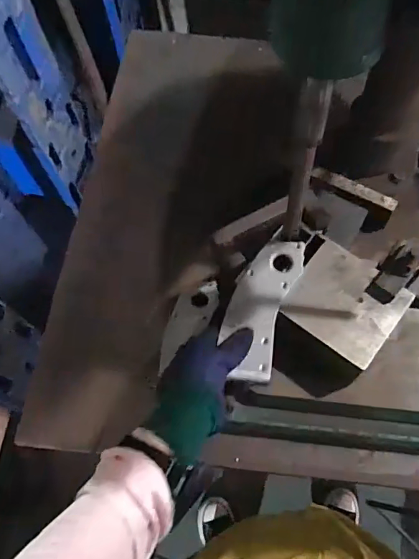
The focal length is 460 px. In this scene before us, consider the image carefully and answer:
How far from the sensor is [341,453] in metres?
0.60

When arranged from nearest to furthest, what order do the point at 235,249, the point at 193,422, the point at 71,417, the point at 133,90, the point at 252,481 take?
1. the point at 193,422
2. the point at 235,249
3. the point at 71,417
4. the point at 133,90
5. the point at 252,481

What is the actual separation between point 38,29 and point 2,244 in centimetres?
40.9

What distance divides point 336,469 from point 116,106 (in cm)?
69.5

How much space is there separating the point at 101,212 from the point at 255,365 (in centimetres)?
41.2

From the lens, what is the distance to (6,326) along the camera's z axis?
2.794 ft

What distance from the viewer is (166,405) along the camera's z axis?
0.47 meters

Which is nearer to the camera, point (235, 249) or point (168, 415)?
point (168, 415)

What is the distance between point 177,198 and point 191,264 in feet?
0.37

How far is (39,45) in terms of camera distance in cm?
84.5

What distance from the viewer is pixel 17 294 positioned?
42.08 inches

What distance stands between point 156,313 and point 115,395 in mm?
132

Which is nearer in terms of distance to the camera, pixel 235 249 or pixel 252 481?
pixel 235 249

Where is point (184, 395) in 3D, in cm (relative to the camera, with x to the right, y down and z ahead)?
(-2.3, 12.3, 47.3)

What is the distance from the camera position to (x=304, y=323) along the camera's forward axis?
52.0 centimetres

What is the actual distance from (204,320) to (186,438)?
209 millimetres

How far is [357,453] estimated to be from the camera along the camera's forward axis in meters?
0.60

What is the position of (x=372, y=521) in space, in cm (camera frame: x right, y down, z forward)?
(42.9, 63.6, 111.2)

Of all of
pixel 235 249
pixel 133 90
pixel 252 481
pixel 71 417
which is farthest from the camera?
pixel 252 481

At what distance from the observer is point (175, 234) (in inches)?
29.45

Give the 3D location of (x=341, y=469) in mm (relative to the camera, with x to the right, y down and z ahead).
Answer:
(185, 266, 600)

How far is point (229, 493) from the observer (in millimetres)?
1256

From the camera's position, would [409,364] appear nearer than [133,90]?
Yes
